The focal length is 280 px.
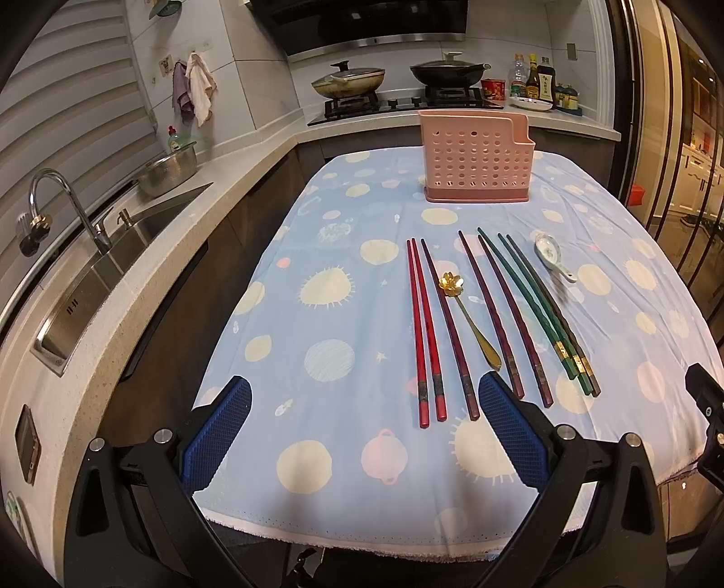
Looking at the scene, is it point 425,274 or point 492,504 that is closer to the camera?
point 492,504

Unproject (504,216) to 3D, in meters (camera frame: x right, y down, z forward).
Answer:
(0.214, -0.116, 0.371)

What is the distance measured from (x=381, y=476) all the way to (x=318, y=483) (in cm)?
4.8

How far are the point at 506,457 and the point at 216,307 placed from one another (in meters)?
0.523

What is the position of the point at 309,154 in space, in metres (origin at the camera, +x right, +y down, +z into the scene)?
(-0.193, -0.502, 0.906)

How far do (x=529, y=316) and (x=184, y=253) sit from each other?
0.493m

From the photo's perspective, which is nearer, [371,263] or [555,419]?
[555,419]

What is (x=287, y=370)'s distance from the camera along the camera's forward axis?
0.250 meters

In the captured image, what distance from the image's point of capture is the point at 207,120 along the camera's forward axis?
0.789 meters

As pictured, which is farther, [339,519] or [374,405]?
[374,405]

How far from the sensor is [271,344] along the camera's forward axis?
27.5 centimetres

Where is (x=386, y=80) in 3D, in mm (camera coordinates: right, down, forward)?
(120, -1089, 1115)

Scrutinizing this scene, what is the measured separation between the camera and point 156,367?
0.323 m

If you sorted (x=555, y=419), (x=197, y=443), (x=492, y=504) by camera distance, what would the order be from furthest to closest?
(x=555, y=419), (x=492, y=504), (x=197, y=443)

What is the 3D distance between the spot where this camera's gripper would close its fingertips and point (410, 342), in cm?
12.9

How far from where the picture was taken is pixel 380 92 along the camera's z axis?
1.161m

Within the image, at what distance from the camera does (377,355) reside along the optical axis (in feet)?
0.811

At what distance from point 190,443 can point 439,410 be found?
18.0 cm

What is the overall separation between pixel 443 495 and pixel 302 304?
239mm

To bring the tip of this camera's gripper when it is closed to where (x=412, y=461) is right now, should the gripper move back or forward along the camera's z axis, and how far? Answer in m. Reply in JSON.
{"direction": "forward", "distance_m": 0.045}

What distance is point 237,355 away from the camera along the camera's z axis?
0.892ft

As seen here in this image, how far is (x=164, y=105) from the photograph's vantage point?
2.334 feet

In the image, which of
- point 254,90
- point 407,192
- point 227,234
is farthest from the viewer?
point 254,90

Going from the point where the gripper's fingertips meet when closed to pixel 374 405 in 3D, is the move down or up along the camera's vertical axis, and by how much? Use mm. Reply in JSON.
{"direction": "down", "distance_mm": 56}

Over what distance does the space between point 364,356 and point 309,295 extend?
0.108 m

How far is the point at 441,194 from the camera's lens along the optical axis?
0.418 metres

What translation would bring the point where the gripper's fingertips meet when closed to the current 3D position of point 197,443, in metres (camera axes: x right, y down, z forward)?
(-0.050, 0.010, -0.067)
